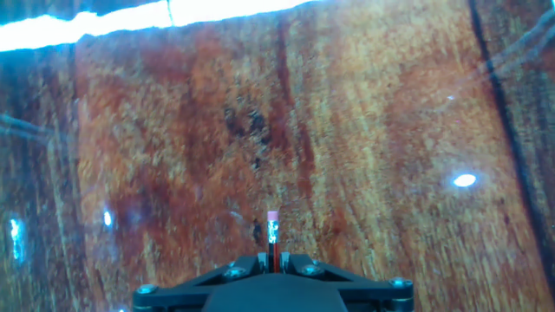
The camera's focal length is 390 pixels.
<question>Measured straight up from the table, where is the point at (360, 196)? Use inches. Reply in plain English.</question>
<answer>The point at (360, 196) is 0.0 in above the table.</answer>
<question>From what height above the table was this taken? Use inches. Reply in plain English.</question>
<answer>The camera is 12.5 in above the table.</answer>
